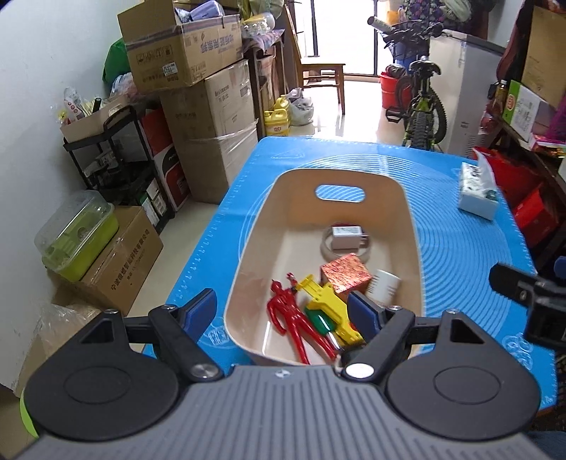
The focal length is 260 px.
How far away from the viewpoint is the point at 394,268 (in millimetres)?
364

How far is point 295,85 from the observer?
1886 mm

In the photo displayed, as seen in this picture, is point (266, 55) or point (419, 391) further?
point (266, 55)

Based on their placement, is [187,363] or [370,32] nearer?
[187,363]

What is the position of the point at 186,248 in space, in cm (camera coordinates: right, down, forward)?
(-42.8, 7.3, 109.7)

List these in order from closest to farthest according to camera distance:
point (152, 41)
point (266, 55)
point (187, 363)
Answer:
point (187, 363), point (152, 41), point (266, 55)

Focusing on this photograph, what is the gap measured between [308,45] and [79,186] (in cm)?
277.5

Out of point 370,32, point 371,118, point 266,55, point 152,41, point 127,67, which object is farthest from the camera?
point 370,32

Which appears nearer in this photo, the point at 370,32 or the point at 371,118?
the point at 371,118

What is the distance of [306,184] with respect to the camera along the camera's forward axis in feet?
1.418

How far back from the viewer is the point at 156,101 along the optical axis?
3.121 feet

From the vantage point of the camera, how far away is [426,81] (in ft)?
2.773

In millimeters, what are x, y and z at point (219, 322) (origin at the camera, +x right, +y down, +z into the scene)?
(-96, 133, 366)

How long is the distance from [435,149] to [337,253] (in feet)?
5.012

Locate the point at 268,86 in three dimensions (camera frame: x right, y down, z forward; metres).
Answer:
(-0.103, -0.939, 1.520)

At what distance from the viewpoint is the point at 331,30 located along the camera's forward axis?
235.6 cm

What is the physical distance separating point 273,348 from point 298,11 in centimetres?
272.6

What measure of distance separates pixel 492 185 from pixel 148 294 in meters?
1.153

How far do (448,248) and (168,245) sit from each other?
108.3cm

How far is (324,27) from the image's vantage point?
2.333m

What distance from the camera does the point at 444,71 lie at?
4.130 ft

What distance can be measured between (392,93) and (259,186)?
76.01 inches

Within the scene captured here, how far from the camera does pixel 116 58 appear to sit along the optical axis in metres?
0.850
